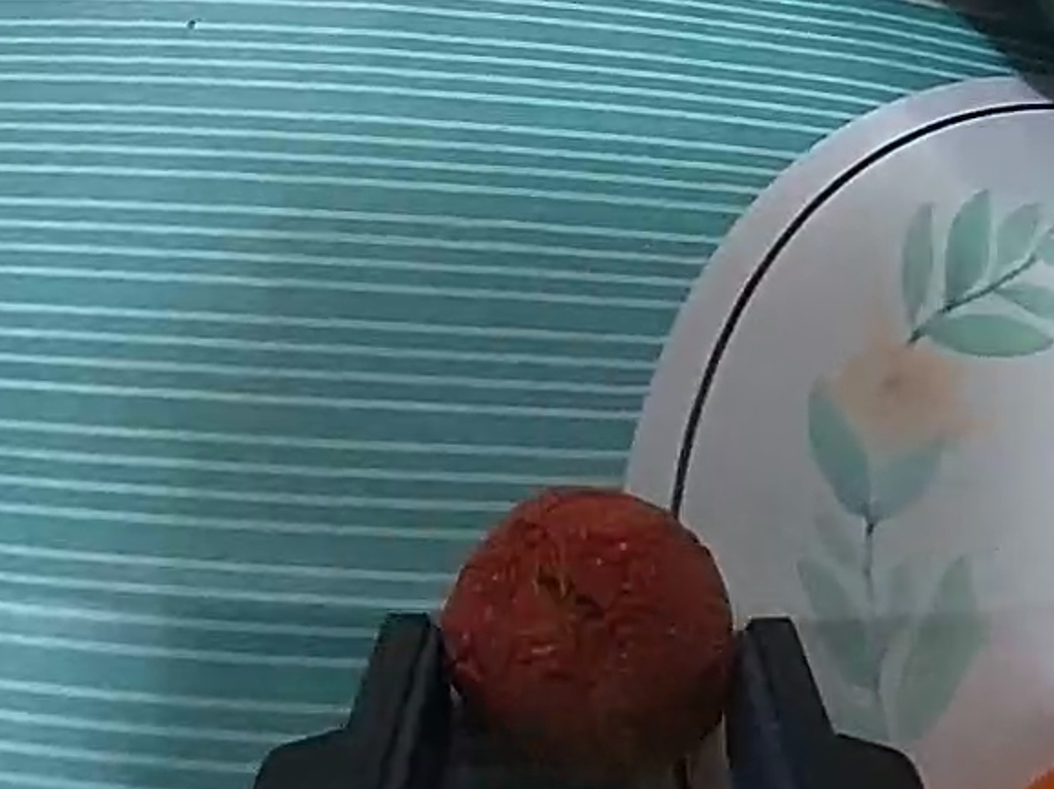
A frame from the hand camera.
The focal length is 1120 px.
The dark red wrinkled fruit near x=591, y=629 won't move. To reach it, does the white flowered plate near x=1016, y=365 go up or down in the image? down
Someone wants to drag the white flowered plate near x=1016, y=365 to the dark red wrinkled fruit near x=591, y=629. Do they drag it right or left in the picture? left
Is a finger opening of 1.7 cm too small for the dark red wrinkled fruit near x=591, y=629? yes
Seen from the camera, does the dark red wrinkled fruit near x=591, y=629 have to move closer or farther to get over to the white flowered plate near x=1016, y=365? farther
